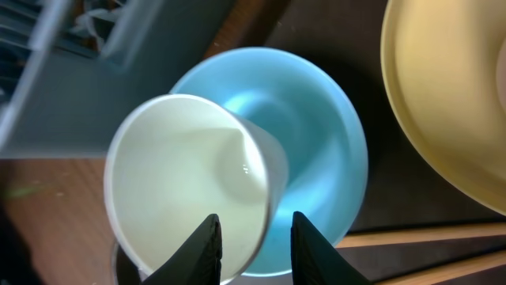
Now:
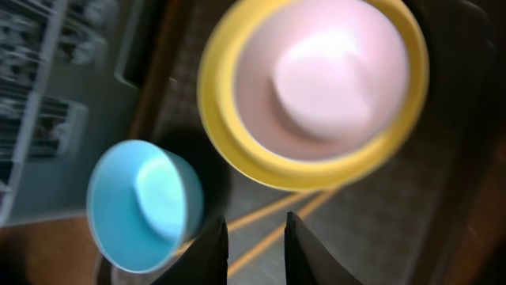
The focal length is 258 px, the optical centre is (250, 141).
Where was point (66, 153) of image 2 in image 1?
[119, 55]
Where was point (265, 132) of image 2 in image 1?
out of view
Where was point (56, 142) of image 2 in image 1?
[107, 30]
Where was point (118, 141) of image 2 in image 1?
[191, 58]
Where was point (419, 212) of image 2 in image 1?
out of view
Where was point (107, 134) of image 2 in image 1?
[181, 42]
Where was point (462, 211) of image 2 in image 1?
out of view
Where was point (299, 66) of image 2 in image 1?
out of view
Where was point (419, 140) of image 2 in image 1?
out of view
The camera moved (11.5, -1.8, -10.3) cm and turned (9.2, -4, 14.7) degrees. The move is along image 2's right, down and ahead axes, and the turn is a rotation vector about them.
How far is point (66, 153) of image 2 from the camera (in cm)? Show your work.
In image 1: (119, 55)
Lens distortion: small
Without the rotation = (119, 55) rotated by (-9.2, 4, -14.7) degrees = (133, 132)
Shift in x = 133 − 66 = 67 px
Pixels from centre = 133 − 250 = -117 px
Depth = (focal length × move right − pixels from centre × move ahead) / shift = (258 × 11.5 − (-117) × (-10.3)) / 67 = (2967 − 1205.1) / 67 = 1761.9 / 67 = 26.3 cm
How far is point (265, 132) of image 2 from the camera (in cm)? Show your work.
In image 1: out of view, so can't triangulate
Depth ≈ 21.1 cm
